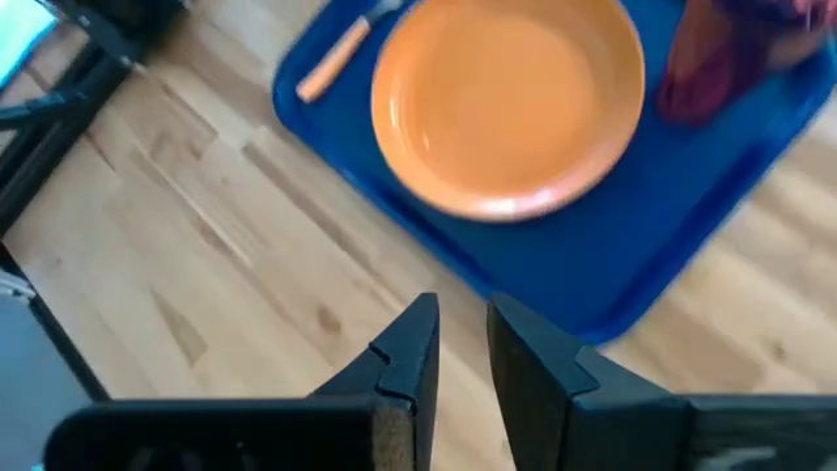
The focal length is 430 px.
Quick one: is the gripper right or left of the plate at pixel 510,80 in the frame? Left
The plate at pixel 510,80: which way does the wooden handle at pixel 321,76 have to move to get there, right or left? Right
